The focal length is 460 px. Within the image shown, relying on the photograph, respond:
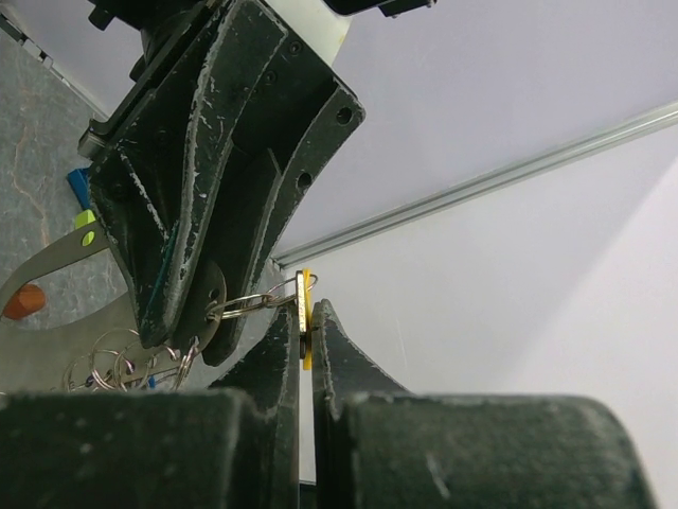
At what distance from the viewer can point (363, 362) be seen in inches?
3.65

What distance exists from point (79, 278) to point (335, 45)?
1.549ft

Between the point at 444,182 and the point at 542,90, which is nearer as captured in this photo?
the point at 542,90

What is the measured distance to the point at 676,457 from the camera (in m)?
0.632

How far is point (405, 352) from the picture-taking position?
0.871 m

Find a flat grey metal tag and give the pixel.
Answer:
[67, 345]

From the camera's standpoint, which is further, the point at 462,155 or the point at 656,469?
the point at 462,155

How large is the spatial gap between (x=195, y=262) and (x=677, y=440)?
0.745 meters

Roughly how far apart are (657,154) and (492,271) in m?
0.361

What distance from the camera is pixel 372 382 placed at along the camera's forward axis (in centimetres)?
8.2

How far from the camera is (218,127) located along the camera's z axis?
15.7 centimetres

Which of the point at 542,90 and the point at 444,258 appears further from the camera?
the point at 444,258

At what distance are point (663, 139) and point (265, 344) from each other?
1.007 m

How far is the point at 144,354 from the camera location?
15.3 cm

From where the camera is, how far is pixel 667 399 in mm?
668

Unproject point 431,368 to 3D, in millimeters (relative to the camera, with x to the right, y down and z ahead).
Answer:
(166, 205, 835)

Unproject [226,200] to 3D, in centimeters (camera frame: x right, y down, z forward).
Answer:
(-4.6, -2.2, 18.4)

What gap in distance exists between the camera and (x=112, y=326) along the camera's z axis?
0.517 ft
